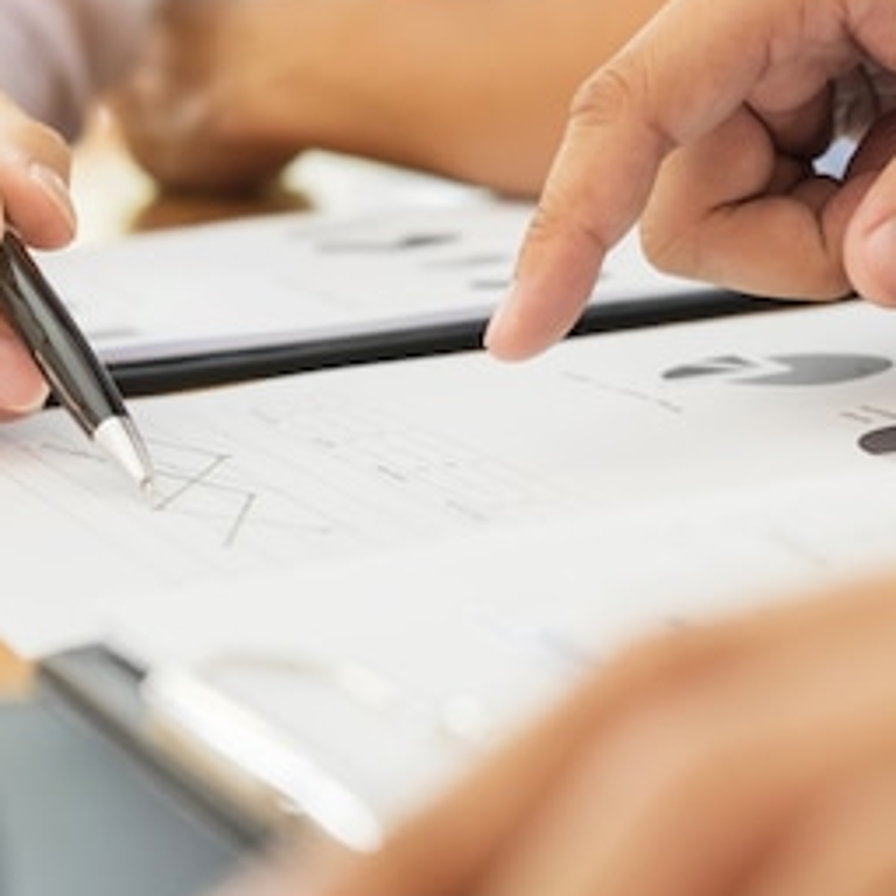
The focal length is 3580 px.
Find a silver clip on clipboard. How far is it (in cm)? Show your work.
Pixel: (281, 736)
Endpoints: (43, 673), (477, 757)
Span in pixels = sqrt((477 - 43)^2 + (757 - 673)^2) = 442 px
Physical span ≈ 5.1 cm
Depth = focal length * physical span / span in pixels = 3580 * 5.1 / 442 = 41.3 cm
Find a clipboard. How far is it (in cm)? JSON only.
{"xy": [222, 306], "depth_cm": 67.2}
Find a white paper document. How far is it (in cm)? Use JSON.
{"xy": [582, 442], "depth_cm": 55.6}
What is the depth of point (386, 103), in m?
0.86
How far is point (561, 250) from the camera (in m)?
0.57
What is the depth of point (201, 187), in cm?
90.0
